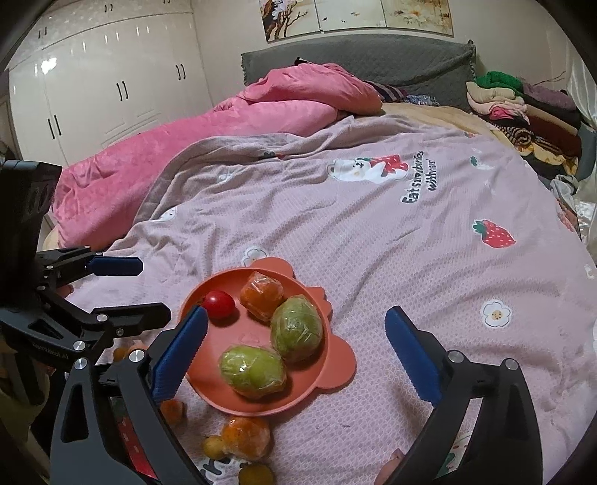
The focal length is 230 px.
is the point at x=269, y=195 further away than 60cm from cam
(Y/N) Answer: N.
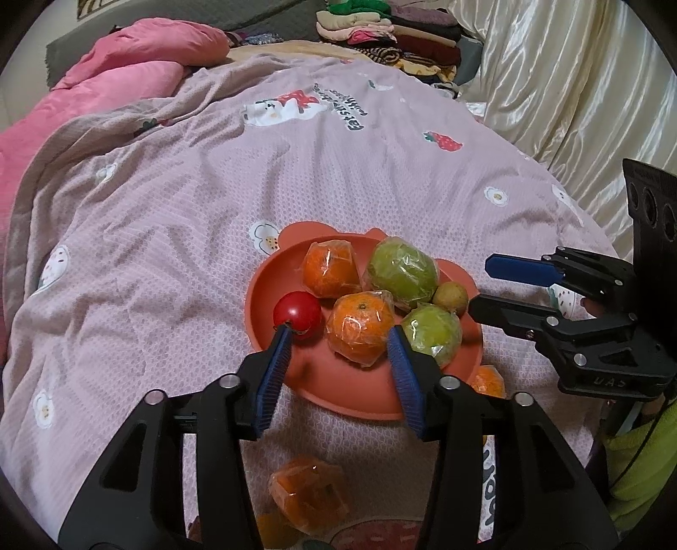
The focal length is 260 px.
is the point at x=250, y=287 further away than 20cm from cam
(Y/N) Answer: N.
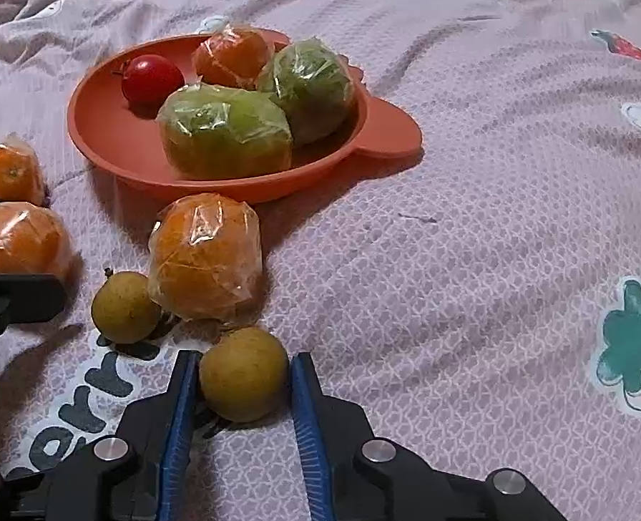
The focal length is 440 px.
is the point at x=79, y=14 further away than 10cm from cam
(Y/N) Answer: Y.
